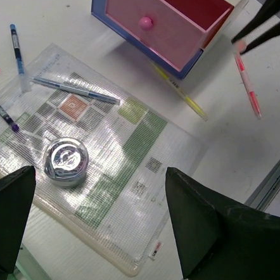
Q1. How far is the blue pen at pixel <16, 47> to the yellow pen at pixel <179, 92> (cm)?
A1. approx 29.4 cm

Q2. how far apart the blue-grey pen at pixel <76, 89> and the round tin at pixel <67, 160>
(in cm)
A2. I'd say 13.7 cm.

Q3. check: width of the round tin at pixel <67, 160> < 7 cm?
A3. yes

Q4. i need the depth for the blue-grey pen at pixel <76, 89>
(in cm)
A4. I'd say 40.6 cm.

